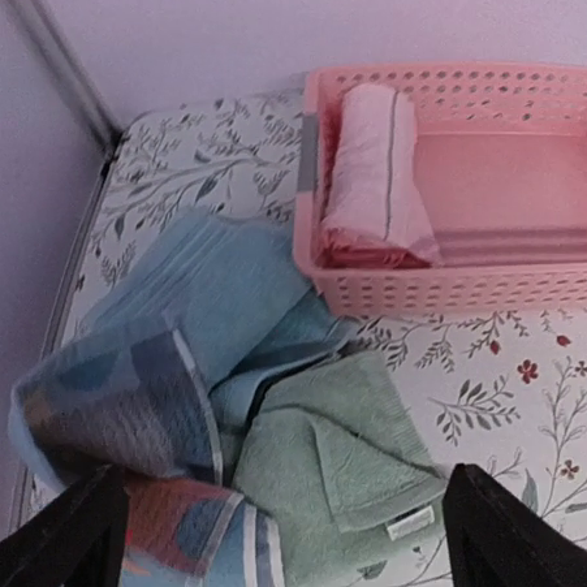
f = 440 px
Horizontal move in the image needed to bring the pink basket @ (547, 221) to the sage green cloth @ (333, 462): left.
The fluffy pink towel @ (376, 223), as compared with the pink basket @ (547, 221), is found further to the left in the image.
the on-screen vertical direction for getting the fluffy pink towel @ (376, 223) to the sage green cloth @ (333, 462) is down
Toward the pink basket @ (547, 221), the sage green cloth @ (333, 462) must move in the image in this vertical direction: up.
